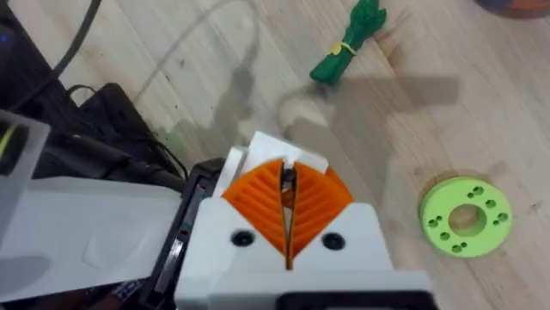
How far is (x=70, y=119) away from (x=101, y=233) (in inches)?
13.01

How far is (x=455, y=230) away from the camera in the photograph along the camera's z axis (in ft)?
1.16

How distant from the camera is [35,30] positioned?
0.42 m

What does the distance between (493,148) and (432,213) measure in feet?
0.31

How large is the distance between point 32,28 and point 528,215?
0.66 meters

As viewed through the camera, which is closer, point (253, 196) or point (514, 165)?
point (253, 196)

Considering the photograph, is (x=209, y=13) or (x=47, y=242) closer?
(x=47, y=242)

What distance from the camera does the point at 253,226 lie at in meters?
0.13

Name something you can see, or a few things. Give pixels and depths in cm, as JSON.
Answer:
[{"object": "lime-green disc", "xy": [464, 216], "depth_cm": 35.7}, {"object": "green vegetable", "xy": [348, 43], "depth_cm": 33.2}]

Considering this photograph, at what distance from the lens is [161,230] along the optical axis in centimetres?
19.8

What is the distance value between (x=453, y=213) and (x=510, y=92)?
0.469ft

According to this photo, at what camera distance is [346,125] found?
0.36 m

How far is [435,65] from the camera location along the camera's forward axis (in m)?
0.34

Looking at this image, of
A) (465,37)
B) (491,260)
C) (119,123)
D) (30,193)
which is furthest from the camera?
(119,123)

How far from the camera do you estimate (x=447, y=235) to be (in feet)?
1.17

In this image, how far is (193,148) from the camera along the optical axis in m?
0.41

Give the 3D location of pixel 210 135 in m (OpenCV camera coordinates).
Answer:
(-0.086, -0.019, 0.399)

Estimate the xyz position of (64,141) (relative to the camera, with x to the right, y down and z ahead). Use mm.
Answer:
(-149, -6, 218)
